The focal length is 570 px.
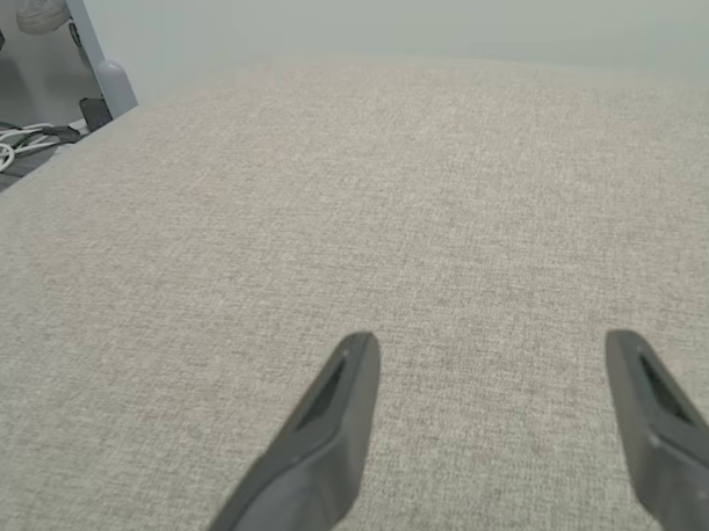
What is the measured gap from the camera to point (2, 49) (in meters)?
1.74

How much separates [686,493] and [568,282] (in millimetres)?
147

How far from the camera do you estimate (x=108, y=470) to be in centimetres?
18.7

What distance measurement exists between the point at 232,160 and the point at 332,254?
111 millimetres

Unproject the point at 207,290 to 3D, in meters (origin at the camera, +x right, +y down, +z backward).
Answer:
(-0.054, 0.010, -0.239)

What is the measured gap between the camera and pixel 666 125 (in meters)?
0.29

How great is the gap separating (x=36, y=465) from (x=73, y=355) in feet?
0.14

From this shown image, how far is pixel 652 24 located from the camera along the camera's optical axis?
610 mm

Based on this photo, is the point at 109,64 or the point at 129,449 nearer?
the point at 129,449

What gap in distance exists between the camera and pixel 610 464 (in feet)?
0.48

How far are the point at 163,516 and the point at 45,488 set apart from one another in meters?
0.04

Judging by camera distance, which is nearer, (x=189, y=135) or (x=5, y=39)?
(x=189, y=135)

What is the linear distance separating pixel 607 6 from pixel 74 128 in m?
1.06

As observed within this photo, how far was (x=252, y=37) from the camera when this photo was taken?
2.637ft

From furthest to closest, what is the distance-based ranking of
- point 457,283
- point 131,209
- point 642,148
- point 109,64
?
point 109,64 → point 131,209 → point 642,148 → point 457,283

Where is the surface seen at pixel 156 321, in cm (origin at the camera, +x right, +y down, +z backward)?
(-7.0, 2.1, -23.1)

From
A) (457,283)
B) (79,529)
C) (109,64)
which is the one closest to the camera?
(79,529)

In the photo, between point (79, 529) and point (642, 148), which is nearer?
point (79, 529)

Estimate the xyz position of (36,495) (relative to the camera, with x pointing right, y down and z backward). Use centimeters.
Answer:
(-9.1, 6.8, -18.7)

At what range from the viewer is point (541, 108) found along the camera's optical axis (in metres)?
0.33

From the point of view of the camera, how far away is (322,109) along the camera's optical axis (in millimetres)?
367

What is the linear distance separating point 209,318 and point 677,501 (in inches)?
7.32

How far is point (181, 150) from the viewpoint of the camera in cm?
34.7
